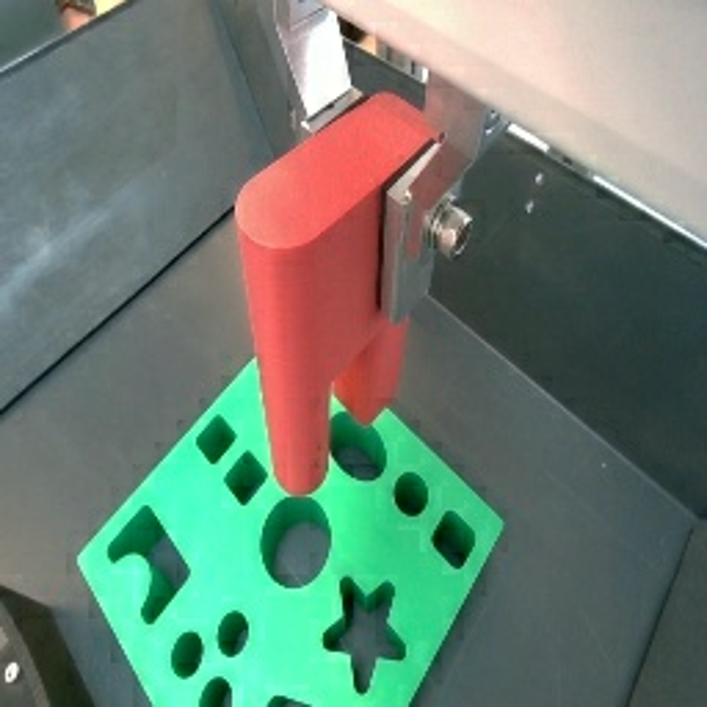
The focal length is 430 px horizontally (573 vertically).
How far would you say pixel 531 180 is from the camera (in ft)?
1.201

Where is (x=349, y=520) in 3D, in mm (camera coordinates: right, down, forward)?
(3, 96, 328)

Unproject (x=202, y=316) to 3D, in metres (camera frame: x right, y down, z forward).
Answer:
(-0.160, -0.031, 0.483)

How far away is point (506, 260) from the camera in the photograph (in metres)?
0.408

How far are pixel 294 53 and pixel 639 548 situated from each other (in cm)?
40.0

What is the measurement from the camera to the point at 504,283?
41.8cm

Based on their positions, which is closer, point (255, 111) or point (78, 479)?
point (78, 479)

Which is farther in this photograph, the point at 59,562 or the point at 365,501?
the point at 59,562

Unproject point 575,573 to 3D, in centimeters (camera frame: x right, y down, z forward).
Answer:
(19.0, 13.6, 35.2)

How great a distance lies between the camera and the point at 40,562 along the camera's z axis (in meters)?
0.373

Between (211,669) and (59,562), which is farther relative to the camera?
(59,562)

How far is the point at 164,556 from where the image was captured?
0.363m

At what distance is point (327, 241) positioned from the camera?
0.105 meters

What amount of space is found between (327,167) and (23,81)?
0.452 m

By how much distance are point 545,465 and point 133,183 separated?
1.584 feet

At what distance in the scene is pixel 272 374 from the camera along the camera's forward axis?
0.127 m

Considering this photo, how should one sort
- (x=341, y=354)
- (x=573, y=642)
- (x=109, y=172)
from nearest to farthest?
1. (x=341, y=354)
2. (x=573, y=642)
3. (x=109, y=172)

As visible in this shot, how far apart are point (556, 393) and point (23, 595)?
1.564 feet

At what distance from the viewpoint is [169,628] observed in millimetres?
300

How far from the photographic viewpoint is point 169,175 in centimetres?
50.3

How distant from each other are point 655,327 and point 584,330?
2.13 inches

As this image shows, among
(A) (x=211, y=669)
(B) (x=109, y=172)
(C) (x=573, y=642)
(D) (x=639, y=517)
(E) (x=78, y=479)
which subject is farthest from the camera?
(B) (x=109, y=172)

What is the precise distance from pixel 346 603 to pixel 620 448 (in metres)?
0.271
